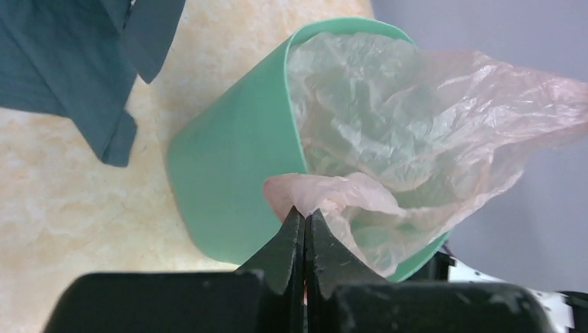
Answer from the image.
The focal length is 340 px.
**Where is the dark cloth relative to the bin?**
to its left

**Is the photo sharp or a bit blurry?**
a bit blurry

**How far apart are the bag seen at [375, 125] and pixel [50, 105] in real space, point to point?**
Approximately 32.7cm

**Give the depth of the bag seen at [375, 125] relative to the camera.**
Approximately 26.2cm

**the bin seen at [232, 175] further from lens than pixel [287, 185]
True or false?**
True

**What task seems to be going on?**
handling a bin's plastic liner

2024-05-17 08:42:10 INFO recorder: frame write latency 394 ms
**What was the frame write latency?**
394 ms

